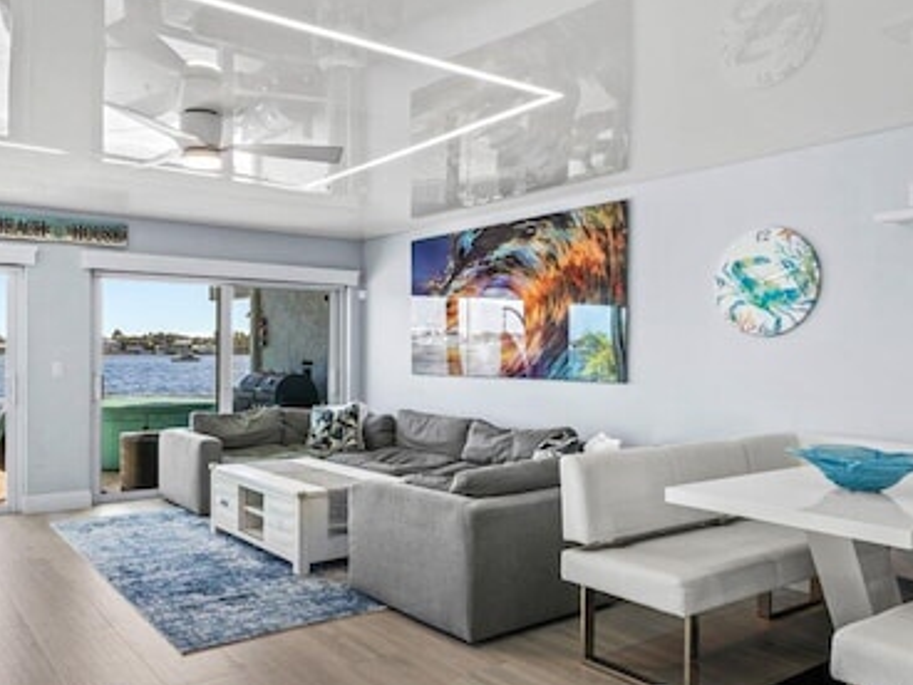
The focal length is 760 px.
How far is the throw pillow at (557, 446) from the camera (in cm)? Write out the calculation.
Edge pixels: (532, 454), (584, 442)
Physical size ≈ 35.5 cm
Size in pixels = √((584 - 532)² + (454 - 442)²) = 53 px
Depth = focal length × physical size / size in pixels = 760 × 35.5 / 53 = 509.1 cm
